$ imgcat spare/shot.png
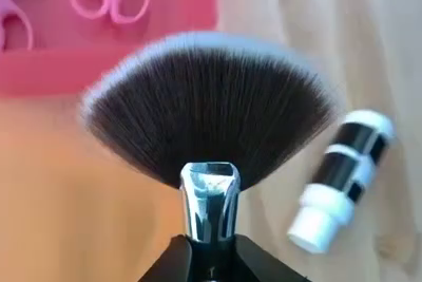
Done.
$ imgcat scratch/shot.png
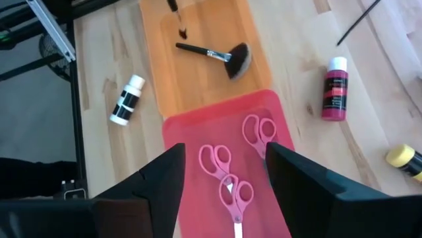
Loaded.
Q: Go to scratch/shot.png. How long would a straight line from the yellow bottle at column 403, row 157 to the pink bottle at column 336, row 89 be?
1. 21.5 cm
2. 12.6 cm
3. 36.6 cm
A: 2.
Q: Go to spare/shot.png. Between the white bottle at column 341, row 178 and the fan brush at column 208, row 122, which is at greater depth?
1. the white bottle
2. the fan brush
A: 1.
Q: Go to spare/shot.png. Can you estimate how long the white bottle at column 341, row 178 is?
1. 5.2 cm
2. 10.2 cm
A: 2.
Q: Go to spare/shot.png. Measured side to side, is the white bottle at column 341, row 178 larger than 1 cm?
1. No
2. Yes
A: 2.
